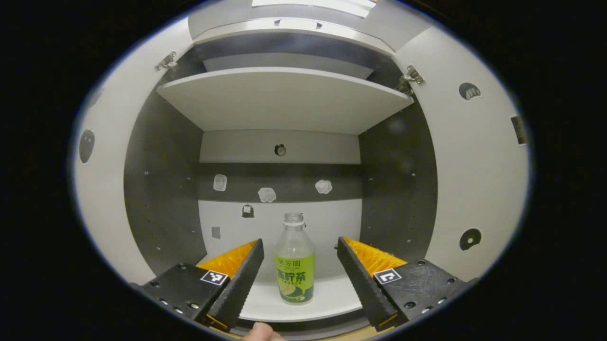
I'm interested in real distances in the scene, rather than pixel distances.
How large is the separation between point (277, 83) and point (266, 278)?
0.46m

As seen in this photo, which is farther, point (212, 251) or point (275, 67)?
point (212, 251)

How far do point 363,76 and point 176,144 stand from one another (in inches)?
20.85

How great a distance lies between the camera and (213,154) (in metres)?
0.36

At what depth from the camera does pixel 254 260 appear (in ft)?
0.36

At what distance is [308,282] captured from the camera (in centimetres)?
16.2

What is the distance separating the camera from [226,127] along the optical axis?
0.36m

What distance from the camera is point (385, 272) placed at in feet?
0.22

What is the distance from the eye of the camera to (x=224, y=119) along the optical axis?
311mm

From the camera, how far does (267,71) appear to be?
170mm

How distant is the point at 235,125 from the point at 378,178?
0.40m

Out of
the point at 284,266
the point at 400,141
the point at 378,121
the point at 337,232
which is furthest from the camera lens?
the point at 337,232

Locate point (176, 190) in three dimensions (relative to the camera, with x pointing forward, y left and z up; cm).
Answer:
(23.9, 27.1, -4.2)

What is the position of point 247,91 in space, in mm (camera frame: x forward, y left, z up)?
(214, 96, 162)

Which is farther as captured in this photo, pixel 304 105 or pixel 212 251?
pixel 212 251

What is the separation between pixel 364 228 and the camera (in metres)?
0.40

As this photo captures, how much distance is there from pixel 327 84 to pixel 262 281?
47.1 centimetres
